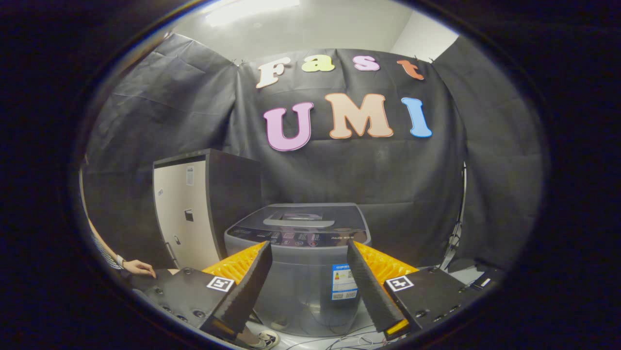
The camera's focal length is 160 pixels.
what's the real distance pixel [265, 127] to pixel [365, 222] Approximately 77.2 cm.
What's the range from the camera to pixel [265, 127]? Approximately 84.0 cm.
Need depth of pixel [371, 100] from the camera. Approximately 70.4 cm.
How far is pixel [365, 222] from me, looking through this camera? Approximately 41.4 cm.
